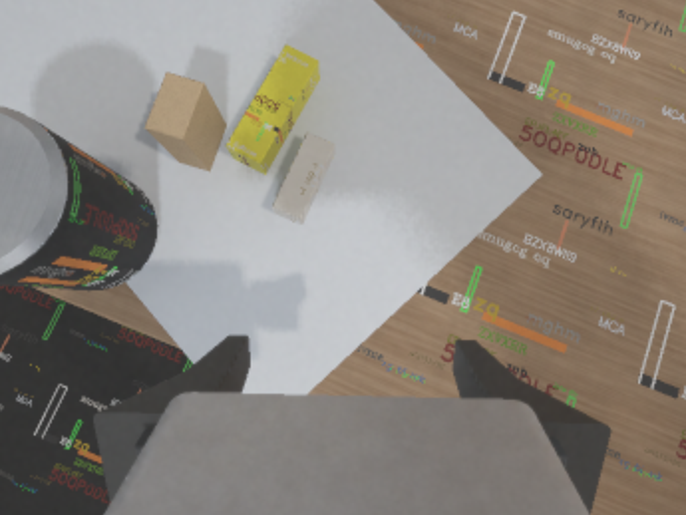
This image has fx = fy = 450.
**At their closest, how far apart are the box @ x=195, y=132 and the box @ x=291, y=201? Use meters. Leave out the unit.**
0.050

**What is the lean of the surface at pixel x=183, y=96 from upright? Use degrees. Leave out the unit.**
89

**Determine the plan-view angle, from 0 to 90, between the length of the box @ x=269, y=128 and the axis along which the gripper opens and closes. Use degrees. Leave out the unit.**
64

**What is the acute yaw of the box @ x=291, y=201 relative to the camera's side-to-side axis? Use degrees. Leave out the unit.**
67

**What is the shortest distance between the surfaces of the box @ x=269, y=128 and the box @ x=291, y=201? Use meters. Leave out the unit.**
0.014

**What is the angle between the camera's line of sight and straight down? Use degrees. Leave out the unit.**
7

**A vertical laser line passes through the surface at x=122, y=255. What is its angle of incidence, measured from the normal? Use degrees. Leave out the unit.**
90

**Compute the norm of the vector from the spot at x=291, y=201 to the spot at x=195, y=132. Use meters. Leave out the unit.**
0.067

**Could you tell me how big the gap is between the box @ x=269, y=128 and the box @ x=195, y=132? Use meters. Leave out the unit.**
0.012

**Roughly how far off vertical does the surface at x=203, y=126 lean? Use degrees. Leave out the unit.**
0

